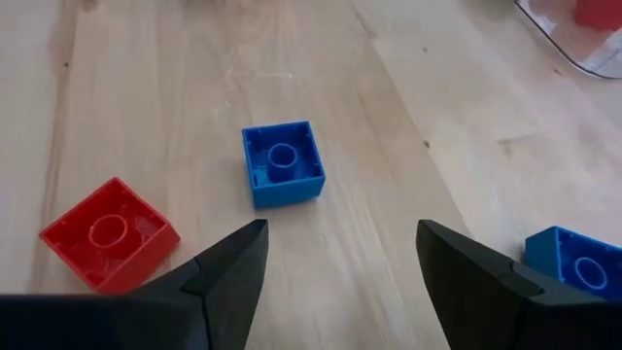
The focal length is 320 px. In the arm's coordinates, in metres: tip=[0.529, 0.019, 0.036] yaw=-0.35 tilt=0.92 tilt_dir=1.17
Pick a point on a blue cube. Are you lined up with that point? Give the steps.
Blue cube: pixel (282, 162)
Going straight down, the gripper lands at: (330, 262)
Offset right in the image ≈ -0.023 m
Offset up in the image ≈ 0.040 m
Image right, in the arm's axes = (cos(yaw), sin(yaw)) = (cos(-0.35), sin(-0.35)) = (0.939, -0.343)
Image up, in the arm's axes = (-sin(yaw), cos(yaw)) = (0.343, 0.939)
Move = offset right × image right + offset up × image up = -0.023 × (0.939, -0.343) + 0.040 × (0.343, 0.939) = (-0.008, 0.045) m
New position = tip + move = (0.529, 0.019) + (-0.008, 0.045) = (0.521, 0.064) m
Length of the move = √((-0.008)² + 0.045²) = 0.046 m
Lined up (within 0.02 m)? 0.046 ≥ 0.02, so no
